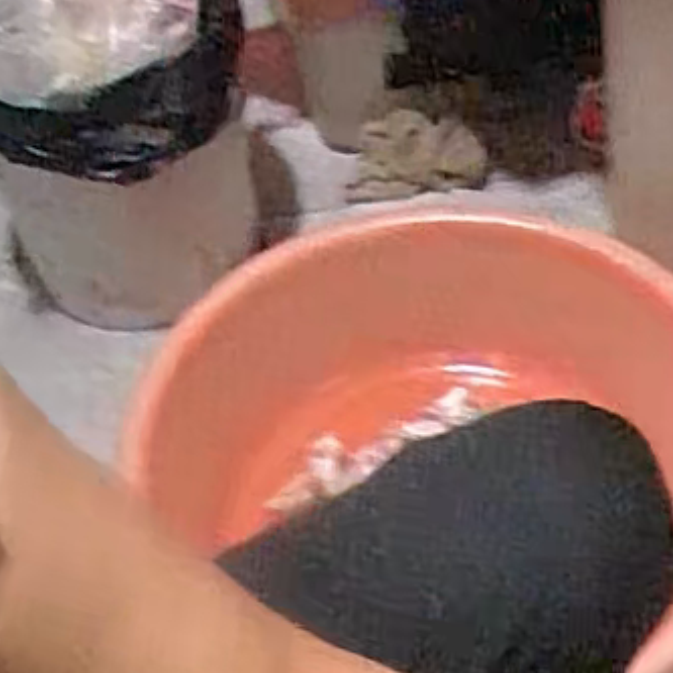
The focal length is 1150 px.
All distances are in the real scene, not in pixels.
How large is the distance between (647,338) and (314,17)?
2.752 feet

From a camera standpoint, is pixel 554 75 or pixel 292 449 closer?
pixel 292 449

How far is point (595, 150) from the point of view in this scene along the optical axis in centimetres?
144.9

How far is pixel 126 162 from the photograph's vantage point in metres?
1.085

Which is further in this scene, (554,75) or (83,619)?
(554,75)

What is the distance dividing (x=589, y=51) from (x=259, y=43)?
58.6 centimetres

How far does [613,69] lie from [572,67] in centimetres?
5.1

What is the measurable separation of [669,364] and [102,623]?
2.457 feet

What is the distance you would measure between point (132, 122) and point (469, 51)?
52.4 centimetres

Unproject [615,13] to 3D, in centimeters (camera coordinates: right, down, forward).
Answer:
(31.4, -36.4, 127.0)

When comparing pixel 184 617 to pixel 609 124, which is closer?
pixel 184 617

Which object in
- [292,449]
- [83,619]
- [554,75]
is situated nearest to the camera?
[83,619]

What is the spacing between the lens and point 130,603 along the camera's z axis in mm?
310

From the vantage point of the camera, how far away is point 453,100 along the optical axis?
1.525m

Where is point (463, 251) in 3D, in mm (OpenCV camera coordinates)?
(119, -79, 1058)

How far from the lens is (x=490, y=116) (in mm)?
1500

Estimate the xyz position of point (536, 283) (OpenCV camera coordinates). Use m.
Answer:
(0.183, -0.048, 1.034)

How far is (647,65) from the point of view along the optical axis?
133.7cm

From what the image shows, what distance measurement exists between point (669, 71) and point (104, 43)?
661 millimetres

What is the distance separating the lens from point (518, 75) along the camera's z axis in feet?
4.655

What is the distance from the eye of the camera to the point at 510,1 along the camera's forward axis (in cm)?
132.7

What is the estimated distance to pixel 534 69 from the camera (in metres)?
1.395

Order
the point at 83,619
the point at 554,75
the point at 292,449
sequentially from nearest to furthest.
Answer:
the point at 83,619
the point at 292,449
the point at 554,75
